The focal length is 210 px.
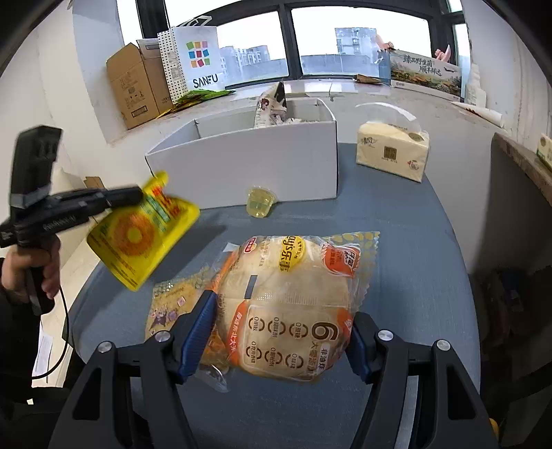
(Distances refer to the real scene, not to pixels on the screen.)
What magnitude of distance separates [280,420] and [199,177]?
12.42 inches

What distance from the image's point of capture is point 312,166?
27.2cm

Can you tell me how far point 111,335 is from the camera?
194mm

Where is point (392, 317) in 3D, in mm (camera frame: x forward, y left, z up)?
(170, -116, -75)

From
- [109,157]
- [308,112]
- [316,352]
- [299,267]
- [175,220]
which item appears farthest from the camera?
[109,157]

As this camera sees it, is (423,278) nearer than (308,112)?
Yes

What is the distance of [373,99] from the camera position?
1.195ft

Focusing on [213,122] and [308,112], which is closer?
[308,112]

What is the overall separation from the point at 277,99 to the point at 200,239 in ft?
0.93

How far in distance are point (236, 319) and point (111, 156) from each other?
40.59 inches

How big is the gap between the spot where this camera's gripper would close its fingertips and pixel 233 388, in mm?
102

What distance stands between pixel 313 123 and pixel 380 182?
17.0 centimetres

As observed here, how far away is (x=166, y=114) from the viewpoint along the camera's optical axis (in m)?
0.63

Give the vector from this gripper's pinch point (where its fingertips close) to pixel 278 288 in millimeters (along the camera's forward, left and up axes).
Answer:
(-35, -2, 14)

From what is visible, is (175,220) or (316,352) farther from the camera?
(175,220)

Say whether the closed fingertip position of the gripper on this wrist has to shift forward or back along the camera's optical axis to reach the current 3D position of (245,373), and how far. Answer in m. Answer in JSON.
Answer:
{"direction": "forward", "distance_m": 0.029}

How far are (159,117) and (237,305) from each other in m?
0.84

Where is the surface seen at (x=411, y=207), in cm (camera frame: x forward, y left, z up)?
(26.9, -21.0, 4.7)

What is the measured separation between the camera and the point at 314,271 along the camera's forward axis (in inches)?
3.67

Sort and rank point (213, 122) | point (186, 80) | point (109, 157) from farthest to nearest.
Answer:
point (109, 157) > point (186, 80) > point (213, 122)

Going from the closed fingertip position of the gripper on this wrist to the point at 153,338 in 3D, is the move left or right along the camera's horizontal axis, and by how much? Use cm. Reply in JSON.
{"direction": "left", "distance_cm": 5.0}

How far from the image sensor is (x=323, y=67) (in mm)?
738

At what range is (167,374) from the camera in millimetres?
55

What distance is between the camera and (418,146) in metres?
0.26

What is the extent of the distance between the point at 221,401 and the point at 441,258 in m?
0.28

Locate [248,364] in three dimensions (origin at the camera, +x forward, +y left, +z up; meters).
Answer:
(0.084, 0.011, -0.057)

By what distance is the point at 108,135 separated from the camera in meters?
0.65
